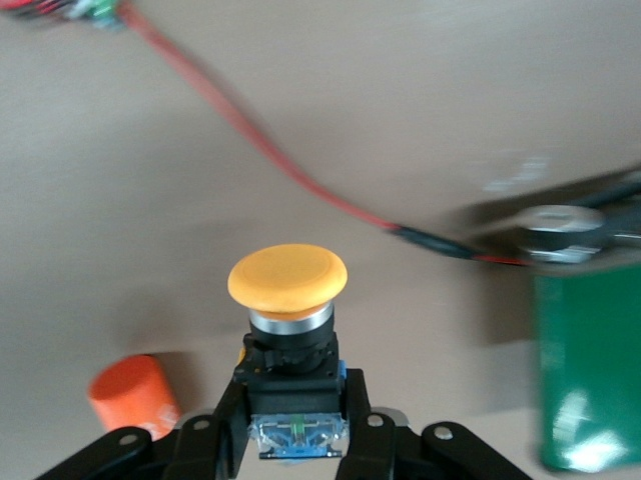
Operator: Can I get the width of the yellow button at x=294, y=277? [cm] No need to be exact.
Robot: 4
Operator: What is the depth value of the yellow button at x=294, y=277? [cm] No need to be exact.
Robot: 13
